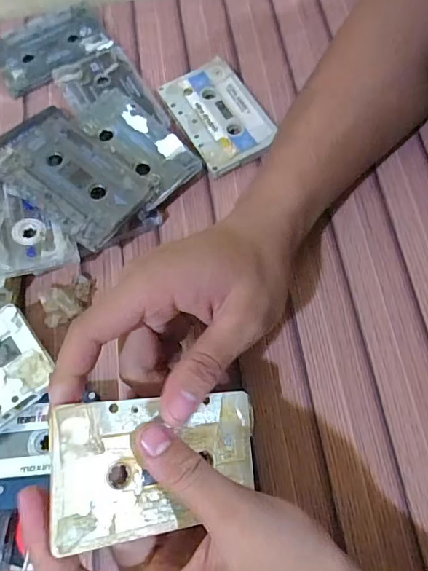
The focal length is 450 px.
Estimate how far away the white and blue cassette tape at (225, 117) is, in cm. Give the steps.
Edge pixels: (190, 71), (249, 161)
True size: about 8.7 cm
Size in the image = sqrt((249 - 190)^2 + (161 - 71)^2) = 108 px
Depth = focal length * true size / size in the image = 450 * 8.7 / 108 = 36.2 cm
